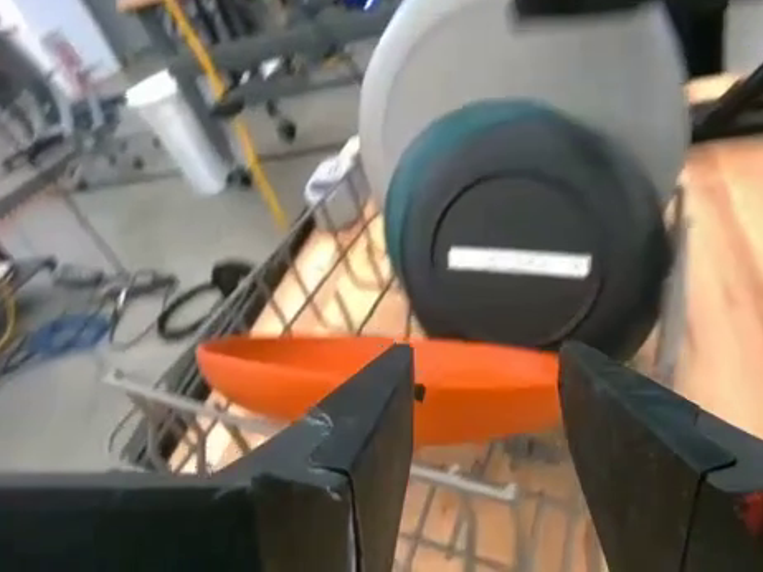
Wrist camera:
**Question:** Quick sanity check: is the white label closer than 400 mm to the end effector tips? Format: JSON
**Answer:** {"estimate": true}

